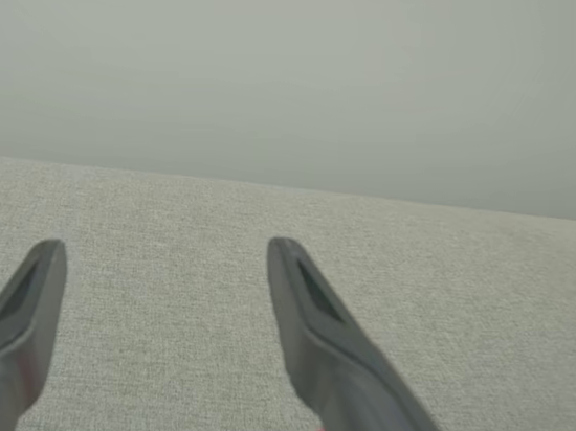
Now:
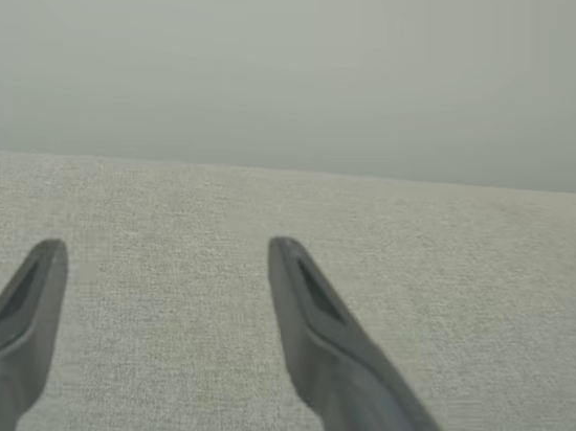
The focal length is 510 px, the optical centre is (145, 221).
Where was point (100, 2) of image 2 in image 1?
[129, 22]
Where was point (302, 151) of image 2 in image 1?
[317, 170]
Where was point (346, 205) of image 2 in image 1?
[360, 224]
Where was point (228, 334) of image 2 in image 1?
[250, 340]
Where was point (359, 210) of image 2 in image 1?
[373, 230]
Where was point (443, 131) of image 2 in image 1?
[455, 155]
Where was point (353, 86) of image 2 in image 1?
[369, 109]
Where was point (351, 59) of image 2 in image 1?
[368, 83]
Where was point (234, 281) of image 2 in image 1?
[255, 292]
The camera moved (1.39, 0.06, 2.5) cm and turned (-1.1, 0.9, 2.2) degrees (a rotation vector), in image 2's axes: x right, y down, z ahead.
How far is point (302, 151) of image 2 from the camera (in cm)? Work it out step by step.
In image 1: (317, 170)
Lens distortion: small
Without the rotation = (317, 170) rotated by (1.1, -0.9, -2.2) degrees = (306, 154)
Parallax in x = 306 − 302 = 4 px, too small to triangulate
Estimated depth ≈ 68.7 cm
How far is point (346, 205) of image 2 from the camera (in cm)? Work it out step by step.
In image 1: (360, 224)
Lens distortion: small
Without the rotation = (360, 224) rotated by (1.1, -0.9, -2.2) degrees = (350, 206)
Parallax in x = 350 − 346 = 4 px, too small to triangulate
Estimated depth ≈ 40.0 cm
